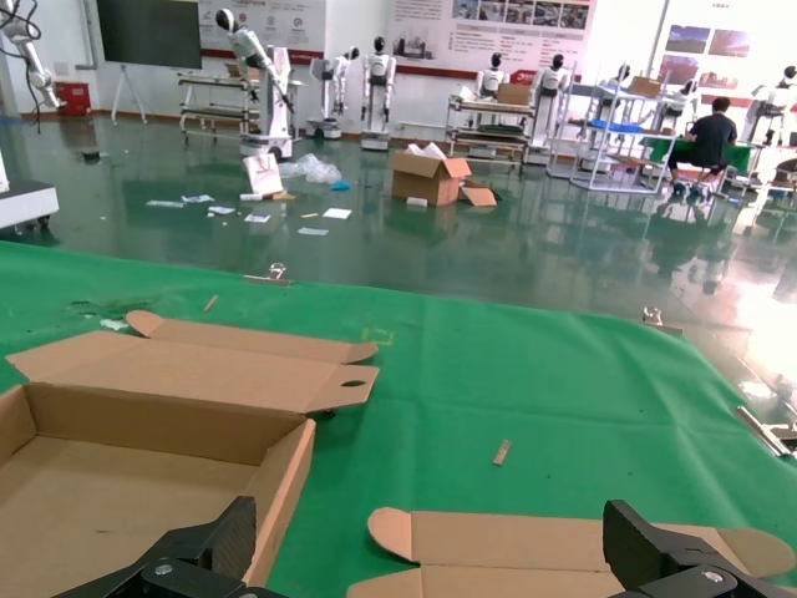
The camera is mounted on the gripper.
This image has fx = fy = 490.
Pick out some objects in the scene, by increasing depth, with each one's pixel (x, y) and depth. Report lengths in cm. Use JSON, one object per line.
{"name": "flattened cardboard piece", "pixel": [279, 482], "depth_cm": 31.1}
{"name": "open cardboard box", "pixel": [458, 555], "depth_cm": 33.4}
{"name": "open cardboard box", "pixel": [113, 442], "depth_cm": 39.9}
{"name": "flattened cardboard piece", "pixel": [102, 360], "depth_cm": 46.5}
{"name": "flattened cardboard piece", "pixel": [151, 325], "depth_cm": 57.3}
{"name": "white humanoid robot", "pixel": [28, 202], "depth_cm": 249.5}
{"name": "open cardboard box", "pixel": [430, 177], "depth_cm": 393.2}
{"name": "clear plastic bag", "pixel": [309, 166], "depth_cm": 455.8}
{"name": "white humanoid robot", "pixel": [274, 136], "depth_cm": 498.3}
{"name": "white humanoid robot", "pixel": [548, 85], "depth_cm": 499.7}
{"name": "black display screen", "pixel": [155, 33], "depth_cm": 522.0}
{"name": "white humanoid robot", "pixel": [379, 67], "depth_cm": 528.1}
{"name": "red box", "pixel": [75, 96], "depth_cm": 529.1}
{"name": "white humanoid robot", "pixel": [331, 76], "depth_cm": 543.7}

